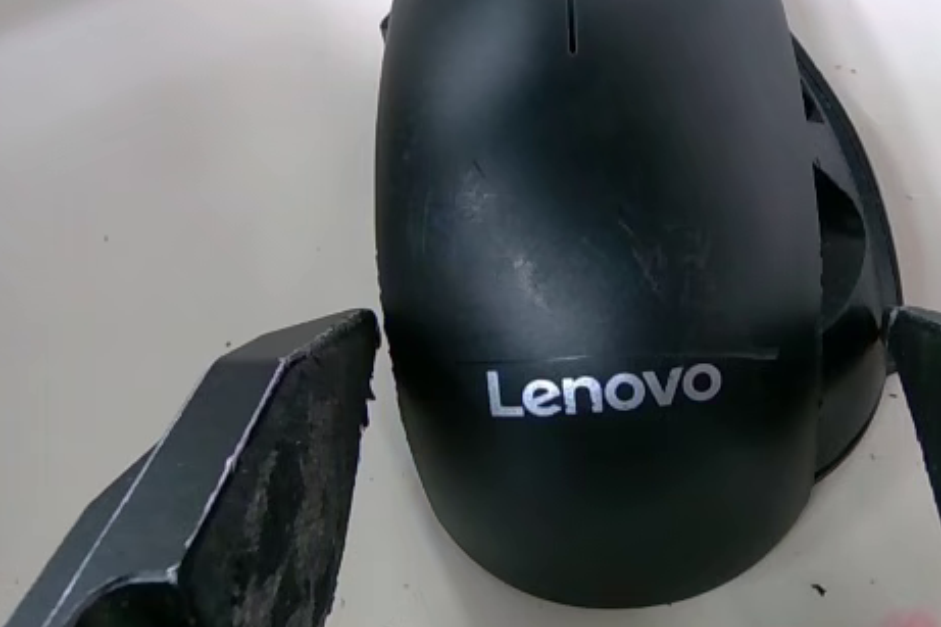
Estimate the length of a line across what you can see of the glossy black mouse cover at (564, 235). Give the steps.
Physical size: about 7.4 cm
Endpoints: (381, 270), (872, 177)
Size in pixels = sqrt((872 - 381)^2 + (270 - 177)^2) = 500 px
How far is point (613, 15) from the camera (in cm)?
10.6
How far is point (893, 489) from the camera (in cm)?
10.2
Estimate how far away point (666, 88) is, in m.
0.101
